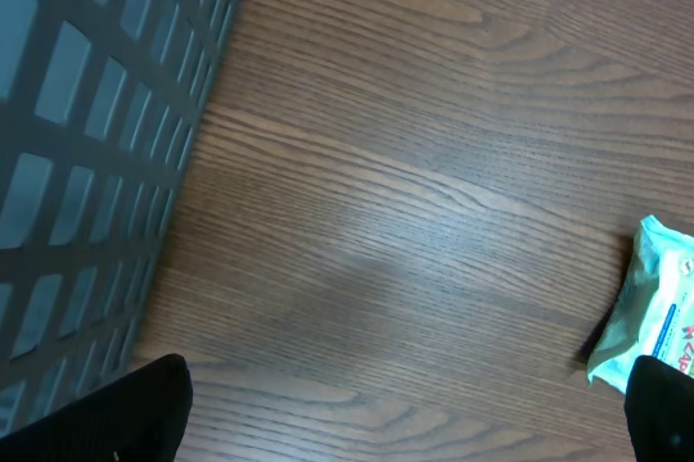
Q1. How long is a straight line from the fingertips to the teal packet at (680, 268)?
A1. about 26.6 cm

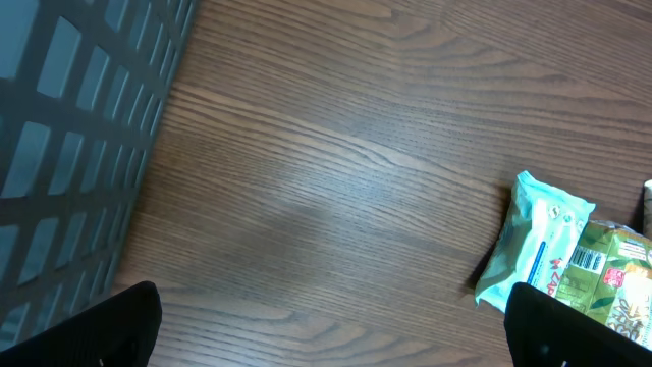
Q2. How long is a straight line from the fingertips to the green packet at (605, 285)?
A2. about 32.2 cm

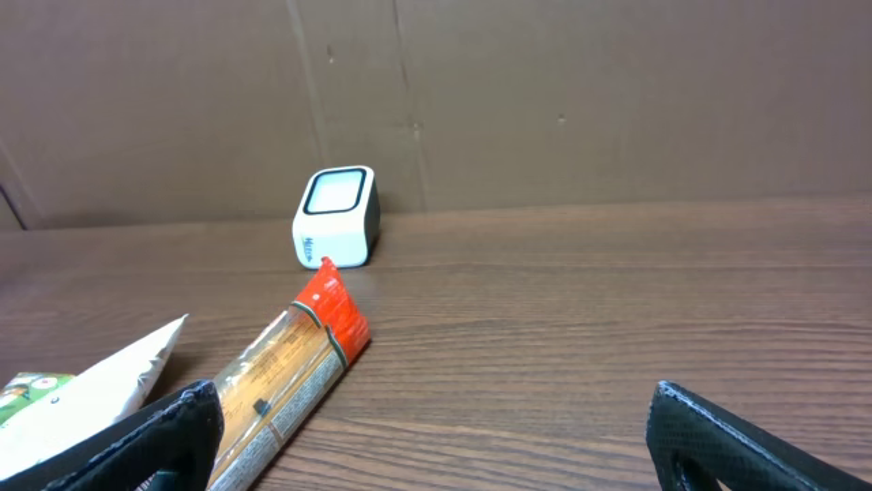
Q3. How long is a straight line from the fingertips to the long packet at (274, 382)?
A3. about 23.6 cm

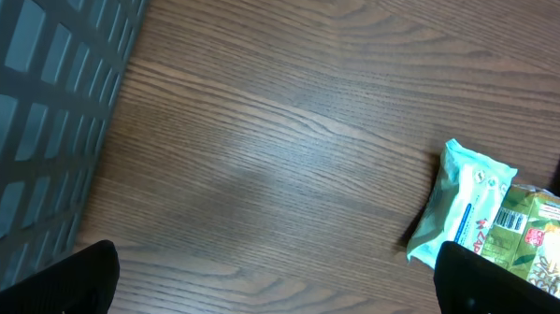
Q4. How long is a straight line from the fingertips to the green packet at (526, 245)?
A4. about 32.2 cm

